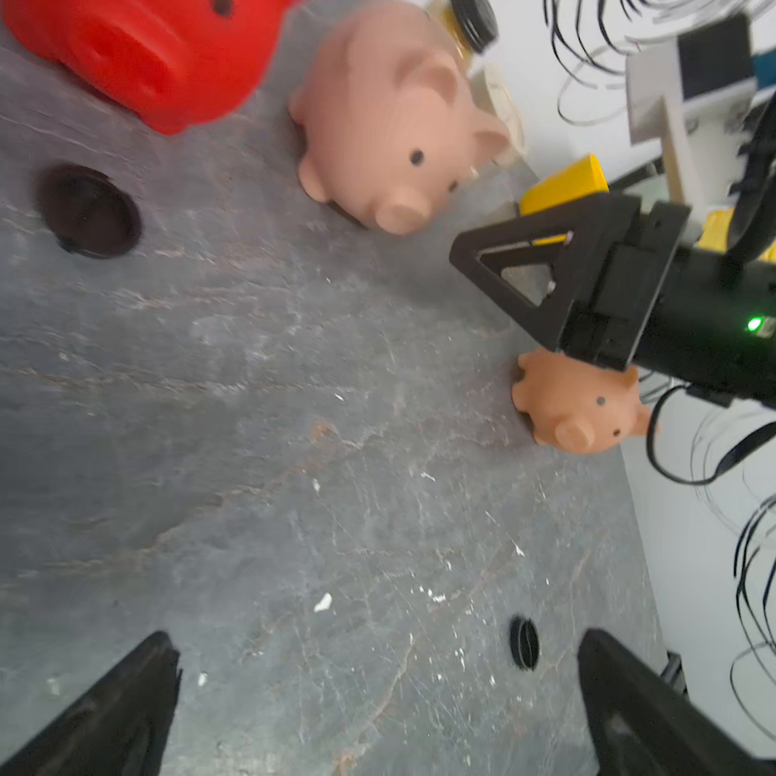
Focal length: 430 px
Do we move right or left to line up with the pale pink piggy bank seen at (399,133)?
right
What lateral correction lines the TCP up with the peach-tan piggy bank seen at (584,408), in mm?
right: 185 millimeters
How far must you still advance to be level with the pale pink piggy bank seen at (399,133), in mm?
about 199 millimeters
What up/down adjustment of the end effector, in its own frame, centers it on the pale pink piggy bank seen at (399,133), in mm?
up: 99 millimeters
